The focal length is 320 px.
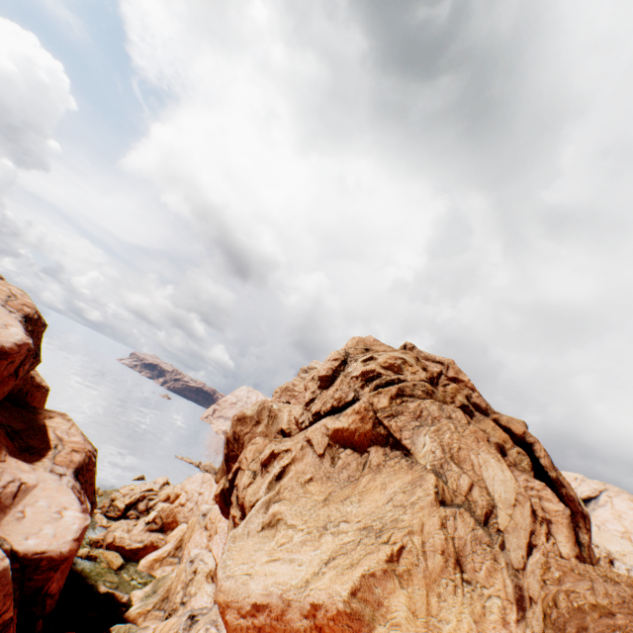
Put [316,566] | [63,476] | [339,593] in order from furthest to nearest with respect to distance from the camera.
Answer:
[63,476]
[316,566]
[339,593]

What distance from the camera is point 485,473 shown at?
2405cm

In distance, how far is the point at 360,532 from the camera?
19.3m

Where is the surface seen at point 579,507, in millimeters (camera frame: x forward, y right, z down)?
(33000, 27380, 19955)

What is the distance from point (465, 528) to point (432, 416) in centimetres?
814

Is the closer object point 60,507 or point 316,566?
point 316,566

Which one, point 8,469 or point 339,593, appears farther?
point 8,469

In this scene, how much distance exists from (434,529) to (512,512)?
7.66 m

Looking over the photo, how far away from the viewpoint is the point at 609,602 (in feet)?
58.2

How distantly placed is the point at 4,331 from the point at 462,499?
37198 millimetres

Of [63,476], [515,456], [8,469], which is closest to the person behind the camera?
[8,469]

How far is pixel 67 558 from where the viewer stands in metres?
20.7

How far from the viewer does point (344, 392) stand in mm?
28031

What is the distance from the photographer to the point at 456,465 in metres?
23.6

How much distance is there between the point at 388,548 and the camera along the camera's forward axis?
18000 mm

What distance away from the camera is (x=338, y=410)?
27719 millimetres

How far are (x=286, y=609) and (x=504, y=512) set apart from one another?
1616 cm

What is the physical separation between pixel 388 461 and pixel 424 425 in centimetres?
426

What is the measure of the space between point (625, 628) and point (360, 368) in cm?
2076

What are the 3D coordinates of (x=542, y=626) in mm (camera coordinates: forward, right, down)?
(18594, 13277, 18216)

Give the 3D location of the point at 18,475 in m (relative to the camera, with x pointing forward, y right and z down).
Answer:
(22.06, -20.79, 11.07)

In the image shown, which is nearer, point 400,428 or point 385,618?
point 385,618

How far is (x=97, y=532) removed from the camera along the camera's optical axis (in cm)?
4294
